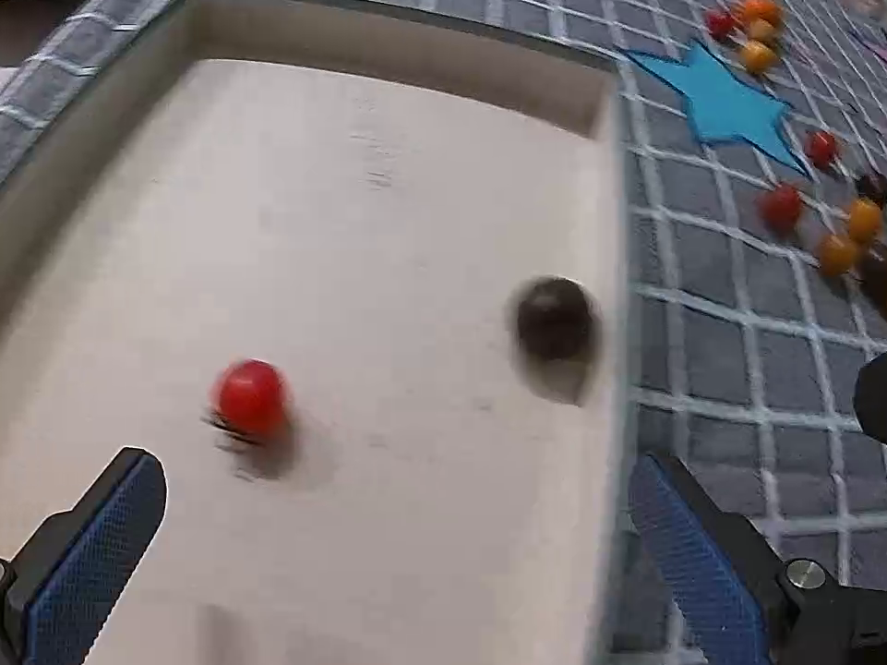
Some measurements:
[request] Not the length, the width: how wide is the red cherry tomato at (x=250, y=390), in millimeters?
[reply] 19
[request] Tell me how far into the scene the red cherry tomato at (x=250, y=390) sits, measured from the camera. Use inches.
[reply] 5.7
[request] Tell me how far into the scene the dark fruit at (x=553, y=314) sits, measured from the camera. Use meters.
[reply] 0.164
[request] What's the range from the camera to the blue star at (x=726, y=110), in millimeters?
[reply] 279
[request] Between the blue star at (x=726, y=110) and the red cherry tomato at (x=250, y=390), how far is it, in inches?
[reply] 11.7
